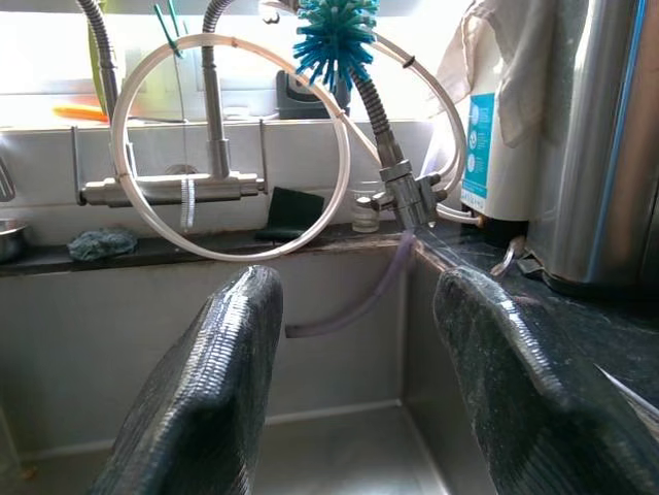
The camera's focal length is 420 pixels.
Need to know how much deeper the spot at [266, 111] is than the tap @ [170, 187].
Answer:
9.9 centimeters.
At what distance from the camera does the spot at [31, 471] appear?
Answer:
44.6 centimeters.
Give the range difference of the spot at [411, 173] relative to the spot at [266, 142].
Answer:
-13.8 centimeters.
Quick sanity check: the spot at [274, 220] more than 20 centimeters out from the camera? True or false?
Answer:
True.
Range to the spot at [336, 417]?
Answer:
51.8 centimeters.
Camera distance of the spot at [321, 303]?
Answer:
47.7 centimeters.
